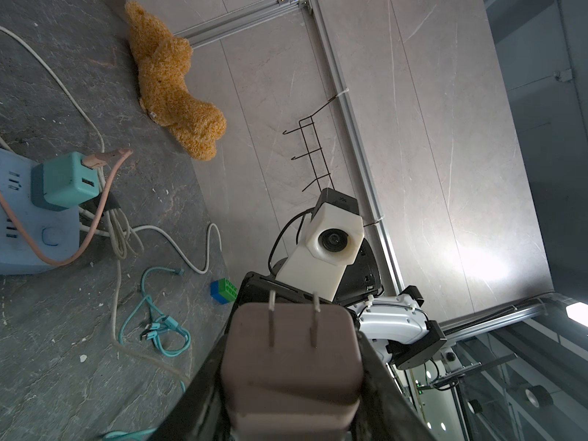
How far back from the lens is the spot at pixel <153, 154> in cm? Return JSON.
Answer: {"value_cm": 51.2}
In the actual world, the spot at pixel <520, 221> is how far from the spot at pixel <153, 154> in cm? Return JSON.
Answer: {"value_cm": 99.0}
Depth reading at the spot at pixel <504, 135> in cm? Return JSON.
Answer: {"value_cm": 70.0}
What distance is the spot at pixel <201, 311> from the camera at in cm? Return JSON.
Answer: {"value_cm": 52.3}
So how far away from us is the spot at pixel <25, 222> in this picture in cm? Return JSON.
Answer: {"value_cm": 21.6}
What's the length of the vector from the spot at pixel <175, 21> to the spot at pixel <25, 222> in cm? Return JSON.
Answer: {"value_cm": 65.5}
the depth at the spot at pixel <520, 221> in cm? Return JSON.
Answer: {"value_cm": 72.4}
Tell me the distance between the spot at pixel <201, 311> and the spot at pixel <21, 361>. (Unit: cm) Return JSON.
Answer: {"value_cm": 31.9}
